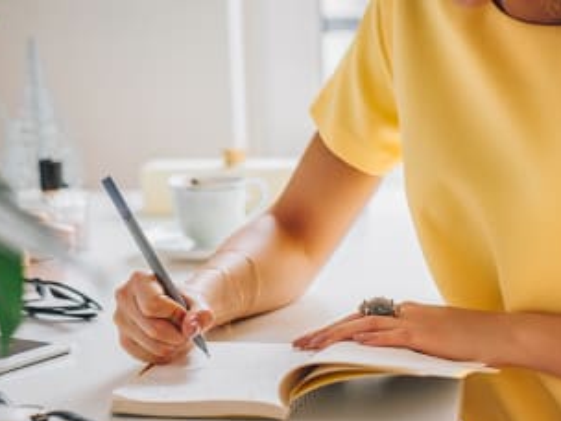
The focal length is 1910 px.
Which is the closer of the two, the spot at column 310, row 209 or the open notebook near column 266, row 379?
The open notebook near column 266, row 379
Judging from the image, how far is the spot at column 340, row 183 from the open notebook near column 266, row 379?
0.36 m
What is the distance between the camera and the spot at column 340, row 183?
1.74 m
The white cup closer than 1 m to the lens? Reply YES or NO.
NO
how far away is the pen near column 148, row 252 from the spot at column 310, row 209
0.27 m
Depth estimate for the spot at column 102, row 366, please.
1.52 m
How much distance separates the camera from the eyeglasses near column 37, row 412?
1.37 m
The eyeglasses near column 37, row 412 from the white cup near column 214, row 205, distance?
0.56 m
